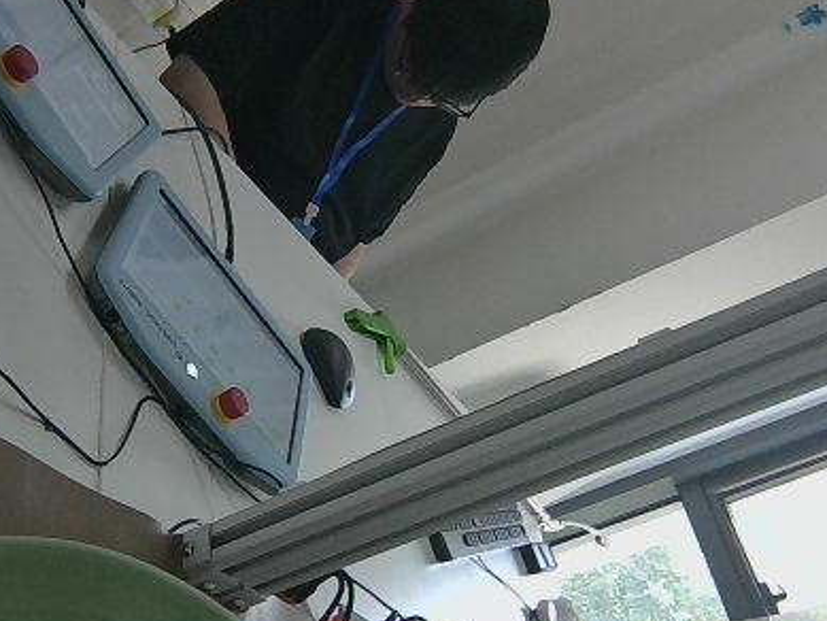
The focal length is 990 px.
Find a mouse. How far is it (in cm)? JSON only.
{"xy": [328, 366], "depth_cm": 120.9}
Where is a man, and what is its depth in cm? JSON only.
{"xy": [360, 73], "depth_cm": 149.9}
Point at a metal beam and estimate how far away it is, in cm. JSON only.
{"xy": [581, 451], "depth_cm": 53.2}
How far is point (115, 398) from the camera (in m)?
0.823
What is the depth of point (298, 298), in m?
1.273
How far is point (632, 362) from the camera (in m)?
0.509
